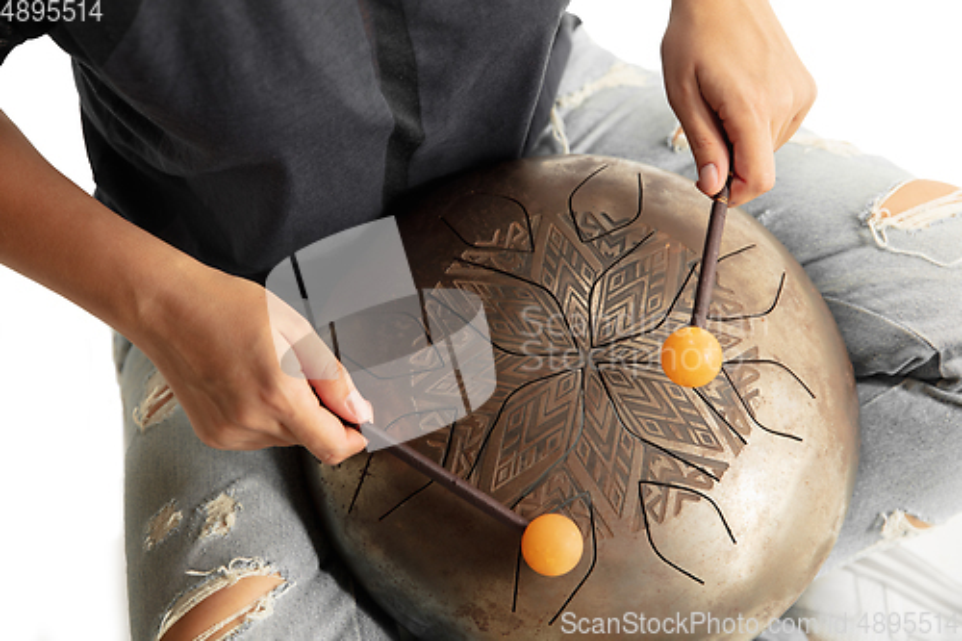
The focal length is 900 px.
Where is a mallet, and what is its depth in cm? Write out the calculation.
Position in the image: (535, 534)
Opposite edges: (364, 428), (578, 561)
Apparent size = √((578 - 364)² + (561 - 428)²) = 252 px
Actual size ≈ 13.5 cm
Depth = focal length · actual size / apparent size = 900 · 13.5 / 252 = 48.2 cm
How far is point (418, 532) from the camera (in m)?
0.532
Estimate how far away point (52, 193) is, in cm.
52.2
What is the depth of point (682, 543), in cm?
51.1
